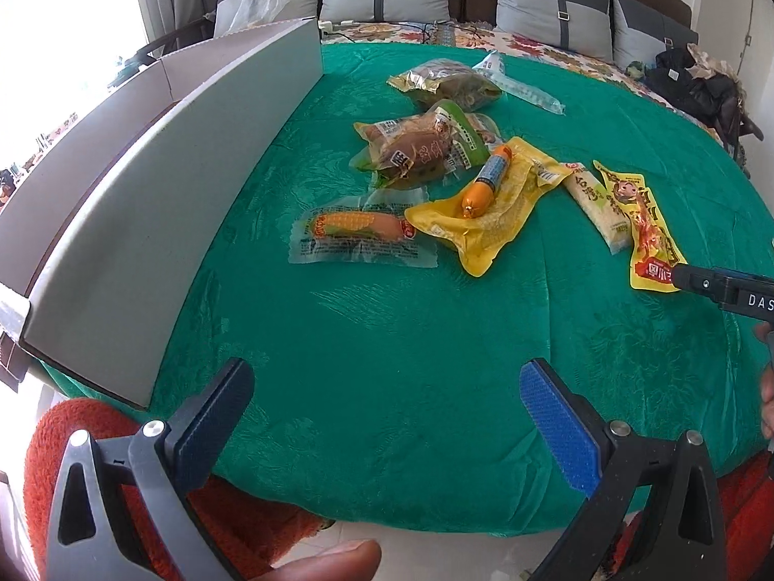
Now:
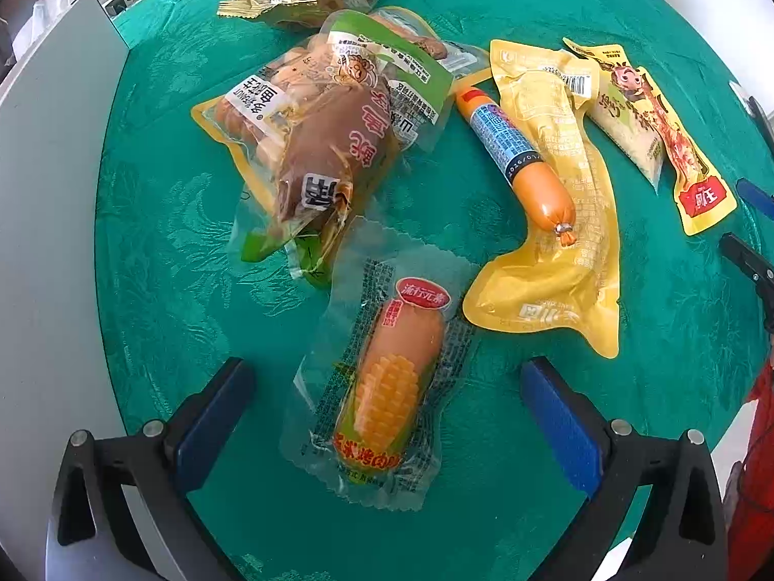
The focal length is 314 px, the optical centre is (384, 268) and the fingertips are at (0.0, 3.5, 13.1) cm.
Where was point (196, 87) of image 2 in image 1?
[360, 115]
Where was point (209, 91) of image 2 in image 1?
[367, 120]
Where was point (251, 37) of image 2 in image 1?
[401, 104]
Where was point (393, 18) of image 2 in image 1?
[477, 118]
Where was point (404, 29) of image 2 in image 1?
[477, 124]
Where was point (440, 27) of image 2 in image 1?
[506, 134]
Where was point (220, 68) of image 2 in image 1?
[377, 112]
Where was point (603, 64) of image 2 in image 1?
[610, 178]
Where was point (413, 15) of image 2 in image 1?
[491, 122]
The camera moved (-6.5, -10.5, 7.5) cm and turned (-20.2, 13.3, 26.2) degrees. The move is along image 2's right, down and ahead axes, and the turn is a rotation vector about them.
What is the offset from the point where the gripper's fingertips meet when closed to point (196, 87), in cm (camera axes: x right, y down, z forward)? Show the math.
In image 1: (360, 115)
Lens distortion: too large to triangulate
Depth ≈ 14.9 cm
Right of the camera ≈ -12.1 cm
Down from the camera ≈ -11.6 cm
Offset = (right, down, depth) - fingertips = (-12.1, -11.6, 14.9) - (0.0, 3.5, 13.1) = (-12.1, -15.1, 1.8) cm
Between the fingers? no
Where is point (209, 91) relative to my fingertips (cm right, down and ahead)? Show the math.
In image 1: (367, 120)
Lens distortion: too large to triangulate
Depth ≈ 14.7 cm
Right of the camera ≈ -10.7 cm
Down from the camera ≈ -10.8 cm
Offset = (right, down, depth) - fingertips = (-10.7, -10.8, 14.7) - (0.0, 3.5, 13.1) = (-10.7, -14.3, 1.6) cm
Between the fingers? no
